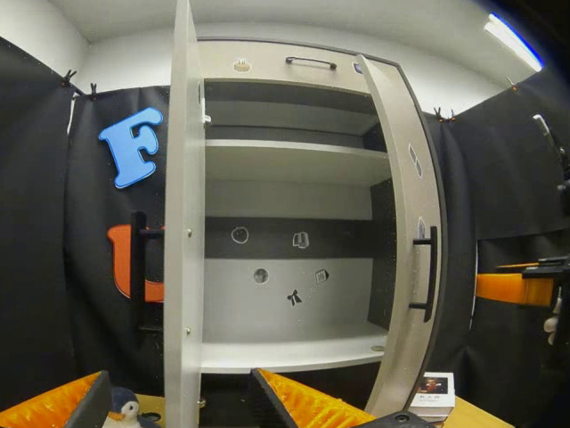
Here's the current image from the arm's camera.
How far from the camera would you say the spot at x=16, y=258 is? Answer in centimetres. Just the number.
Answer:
54
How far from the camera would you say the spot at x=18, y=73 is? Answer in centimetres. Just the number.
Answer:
51
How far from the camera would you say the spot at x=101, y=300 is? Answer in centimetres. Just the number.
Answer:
81
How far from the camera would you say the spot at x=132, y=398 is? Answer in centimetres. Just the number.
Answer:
45
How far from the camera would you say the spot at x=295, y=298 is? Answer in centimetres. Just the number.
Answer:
70
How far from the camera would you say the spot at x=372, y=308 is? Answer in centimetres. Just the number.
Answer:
74
